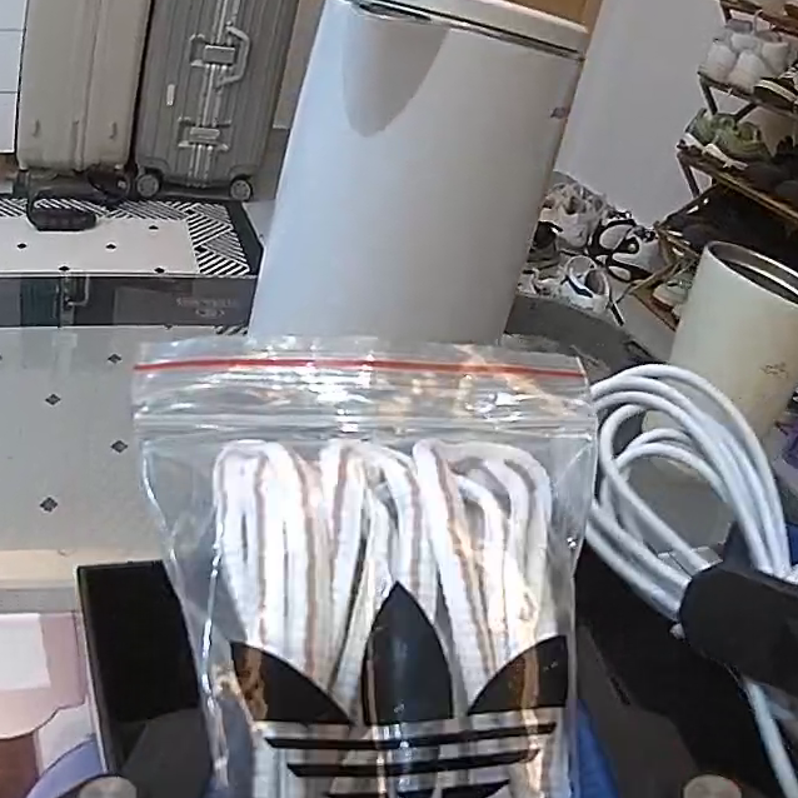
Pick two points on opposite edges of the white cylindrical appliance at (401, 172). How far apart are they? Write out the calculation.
Physical size ≈ 13.1 cm
Opposite edges: (289, 144), (539, 208)
Apparent size = √((539 − 289)² + (208 − 144)²) = 258 px
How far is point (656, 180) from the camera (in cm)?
219.3
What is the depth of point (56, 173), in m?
1.680
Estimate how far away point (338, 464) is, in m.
0.114
